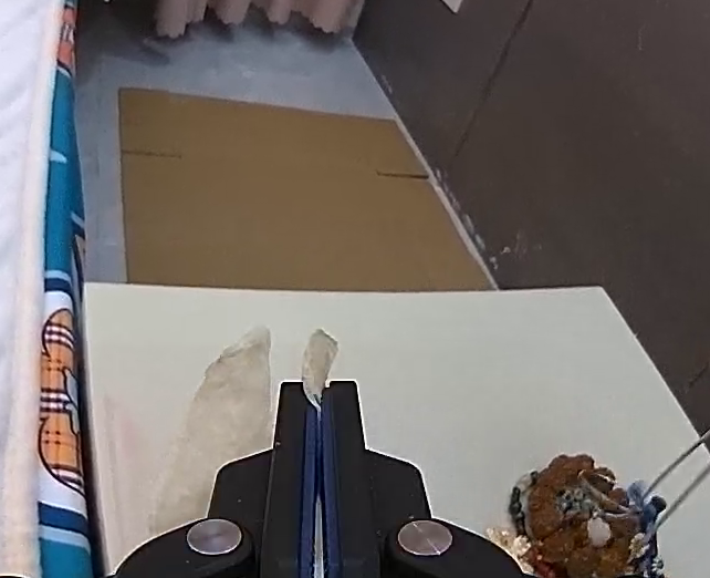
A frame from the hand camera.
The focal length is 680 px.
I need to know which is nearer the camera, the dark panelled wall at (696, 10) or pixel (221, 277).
dark panelled wall at (696, 10)

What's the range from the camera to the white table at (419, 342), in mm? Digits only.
476

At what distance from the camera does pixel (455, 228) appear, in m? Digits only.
1.417

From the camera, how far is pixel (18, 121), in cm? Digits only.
49.2

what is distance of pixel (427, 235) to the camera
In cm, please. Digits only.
136.9

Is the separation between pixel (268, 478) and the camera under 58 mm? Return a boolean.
false

